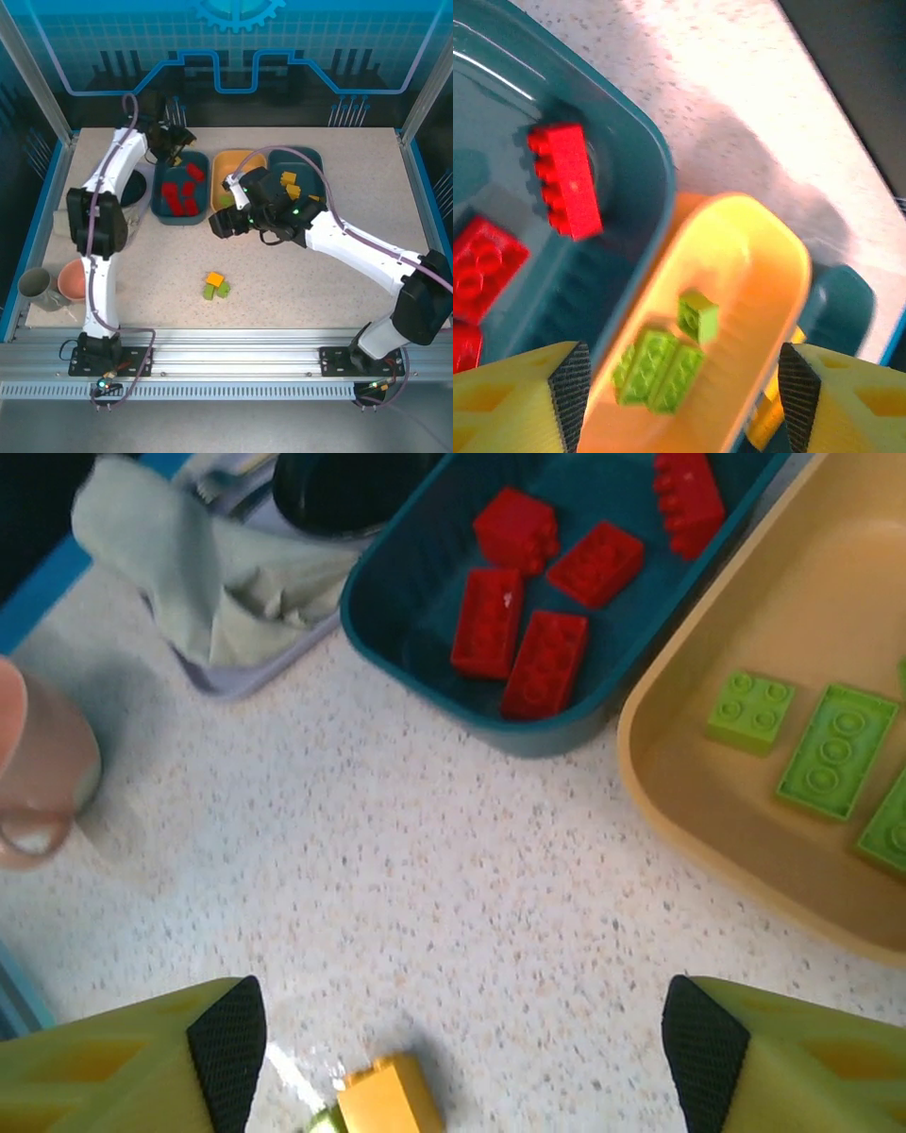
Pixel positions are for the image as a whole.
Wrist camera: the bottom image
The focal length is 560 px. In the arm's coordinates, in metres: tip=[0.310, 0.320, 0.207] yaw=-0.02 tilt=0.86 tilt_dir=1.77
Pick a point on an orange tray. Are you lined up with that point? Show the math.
Orange tray: at (736, 836)
Spot straight below the gripper: (560, 1011)
Gap right in the picture ≈ 0.091 m
Gap up in the picture ≈ 0.080 m
Picture right, in the arm's axes = (cos(yaw), sin(yaw)) = (cos(-0.02), sin(-0.02)) = (1.000, -0.020)
Picture up, in the arm's axes = (-sin(yaw), cos(yaw)) = (0.020, 1.000)
Move = gap right × picture right + gap up × picture up = 0.091 × (1.000, -0.020) + 0.080 × (0.020, 1.000) = (0.093, 0.078) m
Target = tip + move = (0.310, 0.320) + (0.093, 0.078) = (0.403, 0.398) m
Distance to move = √(0.093² + 0.078²) = 0.121 m
Lined up (within 0.02 m)? 0.121 ≥ 0.02, so no
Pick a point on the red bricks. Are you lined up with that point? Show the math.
Red bricks: at (527, 651)
Spot straight below the gripper: (560, 1011)
Gap right in the picture ≈ -0.003 m
Gap up in the picture ≈ 0.190 m
Picture right, in the arm's axes = (cos(yaw), sin(yaw)) = (cos(-0.02), sin(-0.02)) = (1.000, -0.020)
Picture up, in the arm's axes = (-sin(yaw), cos(yaw)) = (0.020, 1.000)
Move = gap right × picture right + gap up × picture up = -0.003 × (1.000, -0.020) + 0.190 × (0.020, 1.000) = (0.001, 0.190) m
Target = tip + move = (0.310, 0.320) + (0.001, 0.190) = (0.311, 0.510) m
Distance to move = √(0.001² + 0.190²) = 0.190 m
Lined up (within 0.02 m)? 0.190 ≥ 0.02, so no
